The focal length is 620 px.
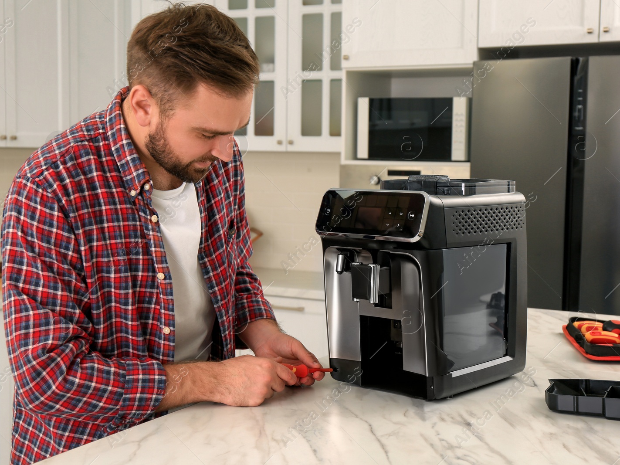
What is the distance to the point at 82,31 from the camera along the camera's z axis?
303 centimetres

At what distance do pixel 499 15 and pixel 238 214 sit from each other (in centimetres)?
168

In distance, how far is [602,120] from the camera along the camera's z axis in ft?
7.75

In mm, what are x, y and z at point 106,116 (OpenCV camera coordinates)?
(-391, -222, 1198)

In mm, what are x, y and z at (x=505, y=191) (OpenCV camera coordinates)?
(376, -79, 1189)

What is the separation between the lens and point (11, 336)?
3.25 ft

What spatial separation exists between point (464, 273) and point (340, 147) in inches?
79.1

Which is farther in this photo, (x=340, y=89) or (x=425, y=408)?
(x=340, y=89)

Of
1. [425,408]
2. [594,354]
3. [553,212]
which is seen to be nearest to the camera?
[425,408]

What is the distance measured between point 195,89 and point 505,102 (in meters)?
1.77

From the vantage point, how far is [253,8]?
3.20 meters

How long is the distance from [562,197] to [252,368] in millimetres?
1799

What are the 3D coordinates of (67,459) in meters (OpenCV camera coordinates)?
(-0.34, 0.31, 0.87)

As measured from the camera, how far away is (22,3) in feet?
8.90

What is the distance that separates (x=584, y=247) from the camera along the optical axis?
2.42 metres

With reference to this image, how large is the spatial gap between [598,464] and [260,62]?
108 inches

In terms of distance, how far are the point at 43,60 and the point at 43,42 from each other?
0.08 metres

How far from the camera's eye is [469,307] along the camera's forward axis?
113 cm

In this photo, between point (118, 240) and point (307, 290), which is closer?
point (118, 240)

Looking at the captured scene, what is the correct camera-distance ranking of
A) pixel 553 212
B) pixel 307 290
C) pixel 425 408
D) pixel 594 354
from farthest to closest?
1. pixel 307 290
2. pixel 553 212
3. pixel 594 354
4. pixel 425 408

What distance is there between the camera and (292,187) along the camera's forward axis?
11.4ft

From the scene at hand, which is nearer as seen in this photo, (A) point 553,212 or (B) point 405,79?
(A) point 553,212

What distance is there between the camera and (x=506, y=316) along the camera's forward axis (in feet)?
3.95
